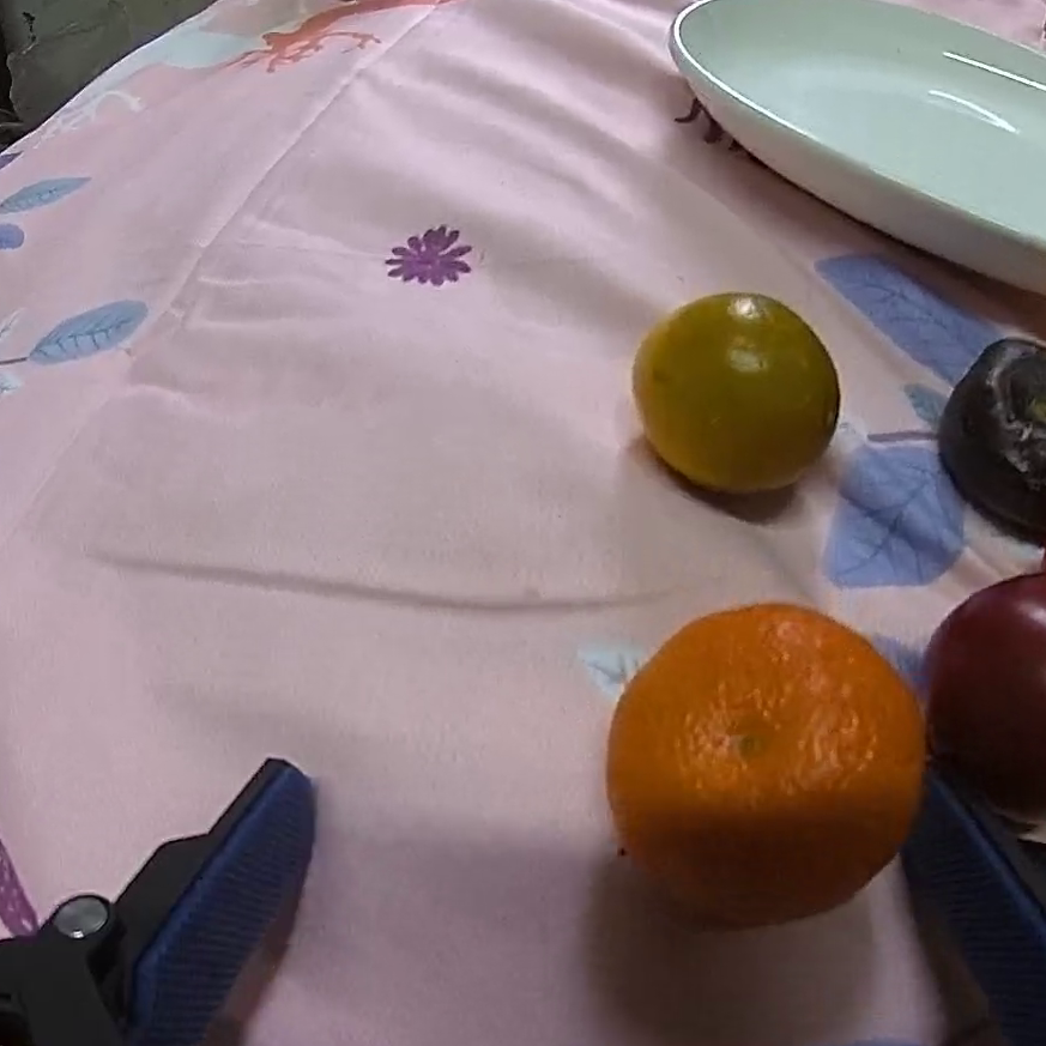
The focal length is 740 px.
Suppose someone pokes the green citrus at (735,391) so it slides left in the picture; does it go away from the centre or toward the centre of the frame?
toward the centre
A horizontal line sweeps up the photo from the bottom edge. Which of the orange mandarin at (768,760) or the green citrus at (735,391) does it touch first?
the orange mandarin
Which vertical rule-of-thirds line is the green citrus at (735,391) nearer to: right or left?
right
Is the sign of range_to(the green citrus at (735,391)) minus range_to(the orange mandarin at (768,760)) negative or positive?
positive
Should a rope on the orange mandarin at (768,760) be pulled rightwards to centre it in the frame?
no
